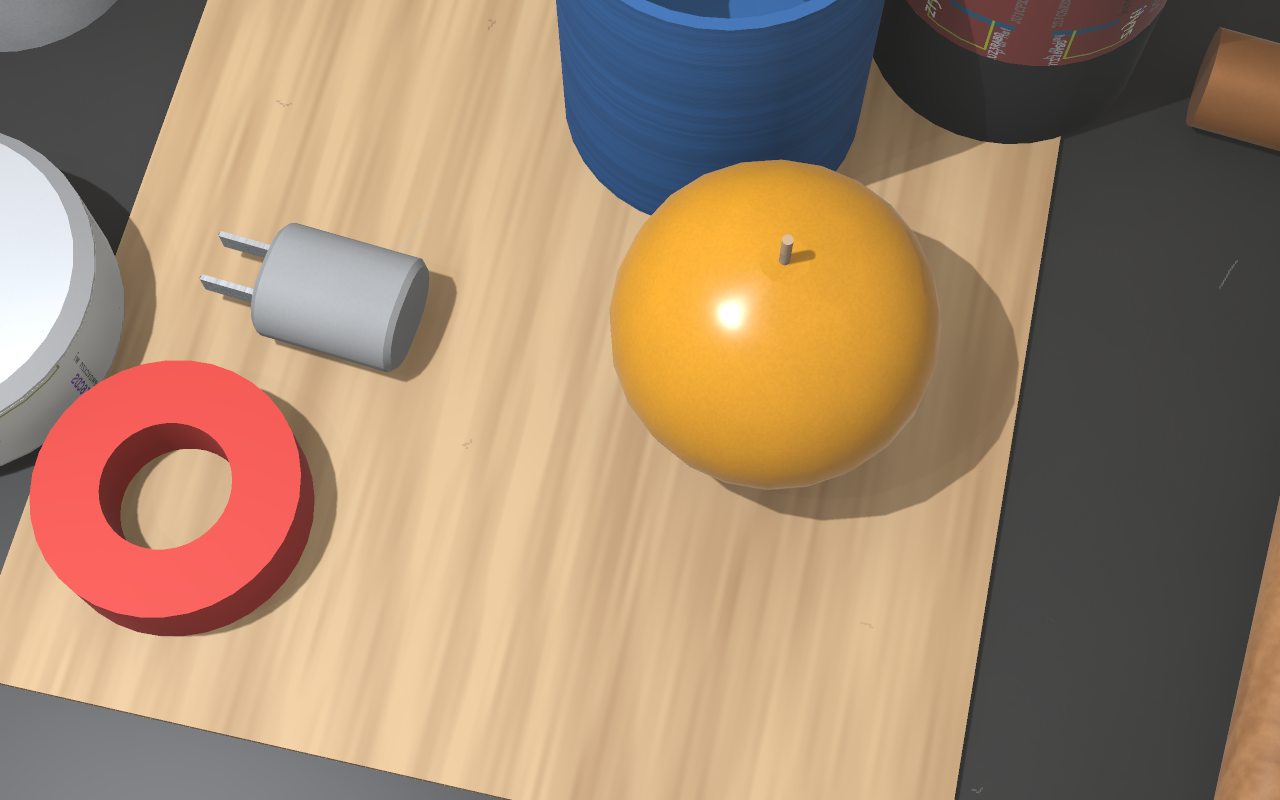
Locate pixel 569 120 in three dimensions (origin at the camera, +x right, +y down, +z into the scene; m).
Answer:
(-0.019, -0.075, 0.483)

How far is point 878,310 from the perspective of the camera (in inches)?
15.66

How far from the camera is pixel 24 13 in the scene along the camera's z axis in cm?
48.8

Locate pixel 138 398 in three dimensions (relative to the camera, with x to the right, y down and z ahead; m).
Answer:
(-0.123, 0.000, 0.442)

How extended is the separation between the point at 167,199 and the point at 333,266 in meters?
0.065

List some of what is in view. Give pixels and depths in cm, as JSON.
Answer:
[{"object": "plug", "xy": [332, 294], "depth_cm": 44.6}]

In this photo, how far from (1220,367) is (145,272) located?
0.923ft

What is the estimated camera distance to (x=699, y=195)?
41.2 cm

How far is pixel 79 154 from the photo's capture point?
491mm

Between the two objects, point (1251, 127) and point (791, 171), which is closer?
point (791, 171)

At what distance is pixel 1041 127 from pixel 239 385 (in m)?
0.219

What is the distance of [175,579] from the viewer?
0.426 meters

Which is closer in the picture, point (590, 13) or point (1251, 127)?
point (590, 13)

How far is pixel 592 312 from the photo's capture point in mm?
470

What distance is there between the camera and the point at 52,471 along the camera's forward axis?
436 mm

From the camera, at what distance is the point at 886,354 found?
400mm

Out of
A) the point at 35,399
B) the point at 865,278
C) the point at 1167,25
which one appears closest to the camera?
the point at 865,278

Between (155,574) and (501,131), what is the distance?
151mm
